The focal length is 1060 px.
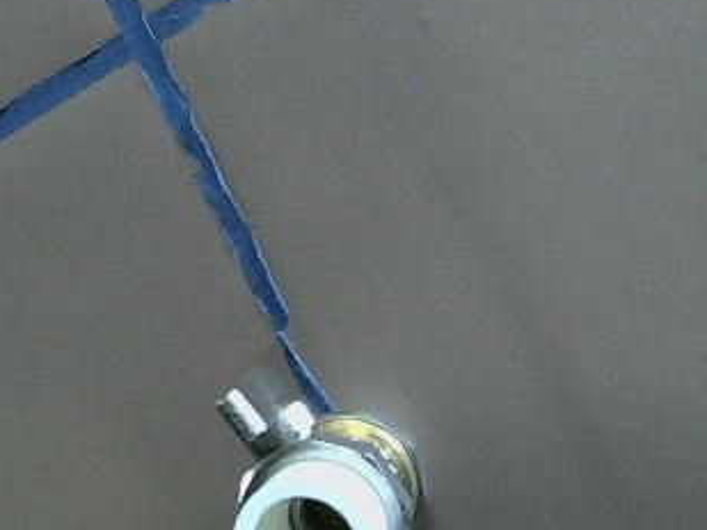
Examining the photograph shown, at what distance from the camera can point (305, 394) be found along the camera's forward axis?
0.330 meters

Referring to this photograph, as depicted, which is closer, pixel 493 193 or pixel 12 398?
pixel 493 193

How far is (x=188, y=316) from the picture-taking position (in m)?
0.336

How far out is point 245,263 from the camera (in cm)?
33.2

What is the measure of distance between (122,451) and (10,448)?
41 millimetres

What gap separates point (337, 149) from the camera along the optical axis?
32.6cm

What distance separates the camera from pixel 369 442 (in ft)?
0.929

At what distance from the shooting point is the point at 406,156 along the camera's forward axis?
323 millimetres

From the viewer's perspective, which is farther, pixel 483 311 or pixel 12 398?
pixel 12 398

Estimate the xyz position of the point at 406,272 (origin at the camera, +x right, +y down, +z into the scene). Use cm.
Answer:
(1.6, 0.2, 32.4)

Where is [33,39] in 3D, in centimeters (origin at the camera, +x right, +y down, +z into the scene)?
(-10.6, -7.5, 34.1)

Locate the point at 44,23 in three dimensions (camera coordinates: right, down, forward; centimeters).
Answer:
(-10.2, -8.0, 34.0)

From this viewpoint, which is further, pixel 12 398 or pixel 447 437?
pixel 12 398

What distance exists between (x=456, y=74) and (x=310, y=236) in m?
0.065

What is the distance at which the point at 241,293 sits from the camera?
33.3 centimetres

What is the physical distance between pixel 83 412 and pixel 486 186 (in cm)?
14.9

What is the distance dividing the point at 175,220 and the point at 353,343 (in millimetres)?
69

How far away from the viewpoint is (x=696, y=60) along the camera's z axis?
0.310 meters

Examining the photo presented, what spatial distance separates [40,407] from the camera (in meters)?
0.345

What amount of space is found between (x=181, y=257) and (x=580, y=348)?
12.4cm

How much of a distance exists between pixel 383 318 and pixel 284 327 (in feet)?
0.101
